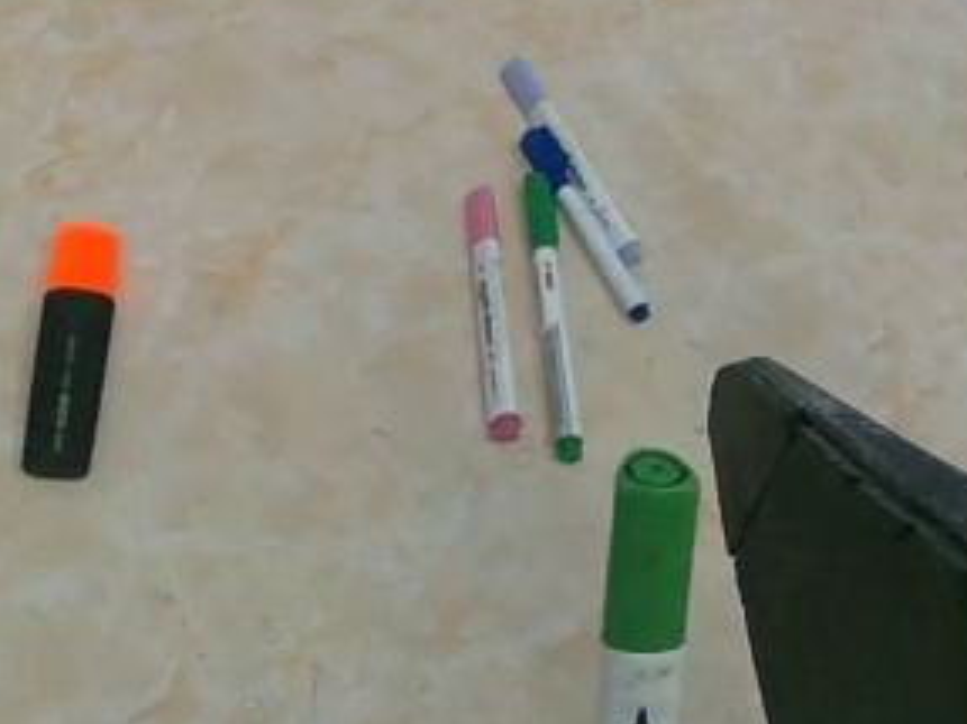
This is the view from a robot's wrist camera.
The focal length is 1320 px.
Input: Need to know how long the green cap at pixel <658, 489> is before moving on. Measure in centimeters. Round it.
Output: Approximately 3 centimeters.
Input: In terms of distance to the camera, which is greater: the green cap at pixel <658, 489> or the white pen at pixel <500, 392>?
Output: The more distant is the white pen.
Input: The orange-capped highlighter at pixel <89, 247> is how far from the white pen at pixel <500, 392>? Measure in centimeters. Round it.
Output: Looks like 17 centimeters.
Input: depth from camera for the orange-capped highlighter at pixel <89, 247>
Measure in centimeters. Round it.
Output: The camera is 52 centimeters from the orange-capped highlighter at pixel <89, 247>.
